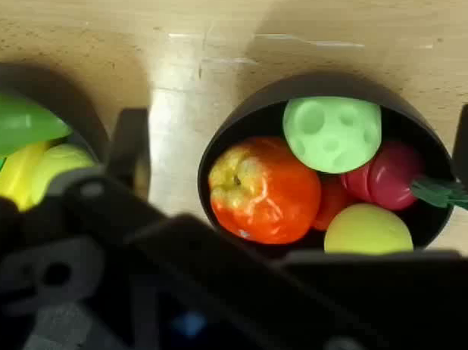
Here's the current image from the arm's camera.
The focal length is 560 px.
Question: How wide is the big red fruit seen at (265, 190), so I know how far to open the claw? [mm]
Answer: Probably around 79 millimetres.

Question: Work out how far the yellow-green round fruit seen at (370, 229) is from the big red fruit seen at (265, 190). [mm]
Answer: Just about 77 millimetres.

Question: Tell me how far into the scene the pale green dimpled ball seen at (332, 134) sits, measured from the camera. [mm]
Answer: The camera is 355 millimetres from the pale green dimpled ball seen at (332, 134).

